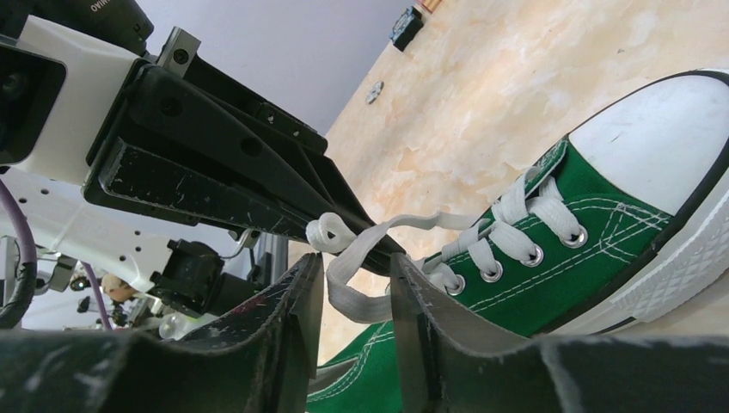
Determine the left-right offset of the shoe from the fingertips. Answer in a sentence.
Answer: Centering the tool tip on the shoe calls for a sideways translation of 9.1 centimeters right.
